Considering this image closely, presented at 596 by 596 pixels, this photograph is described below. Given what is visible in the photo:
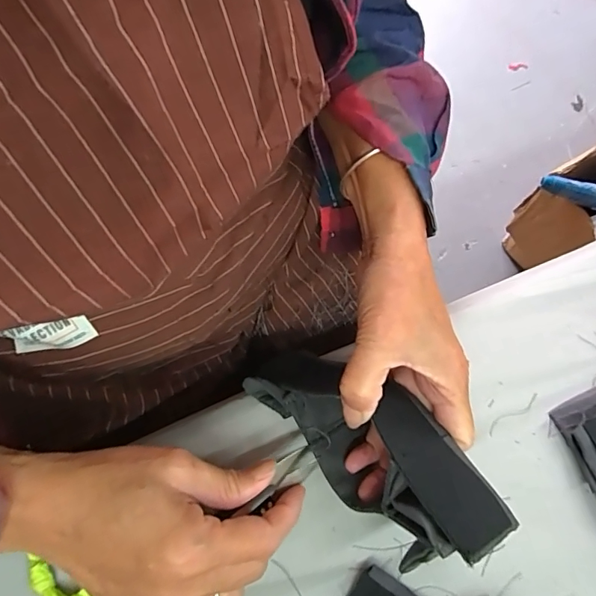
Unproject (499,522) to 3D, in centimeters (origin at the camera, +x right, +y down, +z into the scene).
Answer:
(9.8, 10.9, 20.7)

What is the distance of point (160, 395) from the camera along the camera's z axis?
1.147 ft

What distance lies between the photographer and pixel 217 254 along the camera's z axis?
1.023 feet

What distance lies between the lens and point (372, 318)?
0.746 feet

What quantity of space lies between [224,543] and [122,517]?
0.047 meters

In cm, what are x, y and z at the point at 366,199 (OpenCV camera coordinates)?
(4.1, -5.8, 27.0)

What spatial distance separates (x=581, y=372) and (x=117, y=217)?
0.294 m

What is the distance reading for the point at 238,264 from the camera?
0.320 meters

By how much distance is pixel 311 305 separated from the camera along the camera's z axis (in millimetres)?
376

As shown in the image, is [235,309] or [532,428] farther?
[235,309]

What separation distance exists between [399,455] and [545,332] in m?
0.158

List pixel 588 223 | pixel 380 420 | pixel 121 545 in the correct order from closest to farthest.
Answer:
1. pixel 121 545
2. pixel 380 420
3. pixel 588 223

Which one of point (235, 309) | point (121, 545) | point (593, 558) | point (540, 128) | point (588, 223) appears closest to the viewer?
point (121, 545)

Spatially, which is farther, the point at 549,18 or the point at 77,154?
the point at 549,18

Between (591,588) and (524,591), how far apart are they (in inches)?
1.61

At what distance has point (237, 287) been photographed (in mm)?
330

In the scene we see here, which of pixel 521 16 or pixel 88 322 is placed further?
pixel 521 16

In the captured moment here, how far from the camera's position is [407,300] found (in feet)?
0.758

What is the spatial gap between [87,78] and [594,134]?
1.483 metres

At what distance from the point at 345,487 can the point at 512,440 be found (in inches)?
4.52

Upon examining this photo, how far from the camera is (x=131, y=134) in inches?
6.46

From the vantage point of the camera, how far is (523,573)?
0.820 ft

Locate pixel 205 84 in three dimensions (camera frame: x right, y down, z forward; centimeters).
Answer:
(-3.4, -7.9, 17.5)
